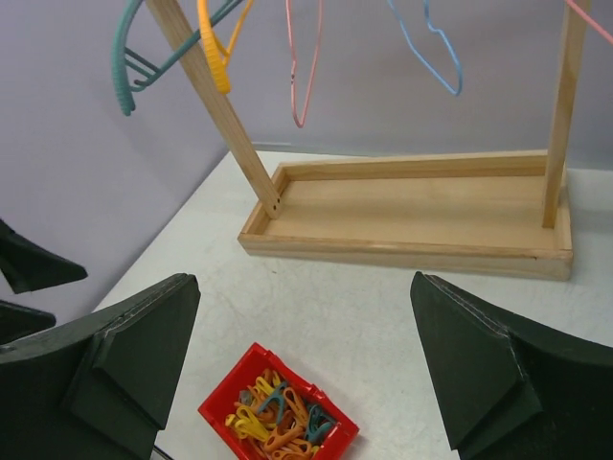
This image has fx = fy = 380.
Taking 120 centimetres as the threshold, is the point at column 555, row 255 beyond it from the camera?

Nope.

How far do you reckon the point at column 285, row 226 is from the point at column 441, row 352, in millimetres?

694

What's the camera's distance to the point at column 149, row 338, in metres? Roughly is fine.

0.11

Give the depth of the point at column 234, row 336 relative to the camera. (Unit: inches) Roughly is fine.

26

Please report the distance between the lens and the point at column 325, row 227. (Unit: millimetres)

766

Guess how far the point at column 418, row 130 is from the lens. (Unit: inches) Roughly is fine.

32

